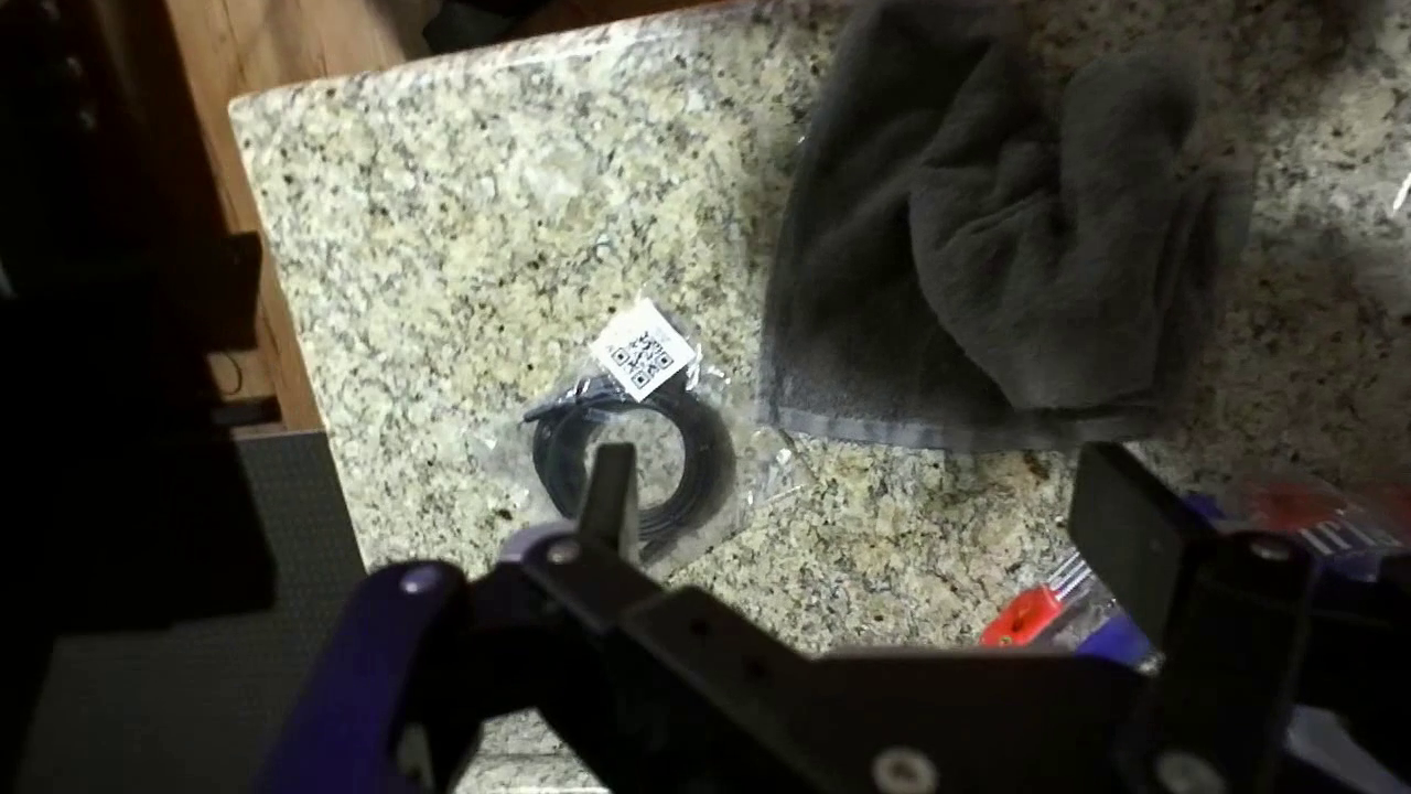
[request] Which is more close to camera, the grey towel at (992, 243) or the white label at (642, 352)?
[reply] The grey towel
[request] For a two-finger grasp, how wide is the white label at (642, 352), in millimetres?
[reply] Approx. 53 mm
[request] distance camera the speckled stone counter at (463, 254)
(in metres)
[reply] Approx. 0.553 m
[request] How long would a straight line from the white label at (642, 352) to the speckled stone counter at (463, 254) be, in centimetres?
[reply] Approx. 14.2 cm
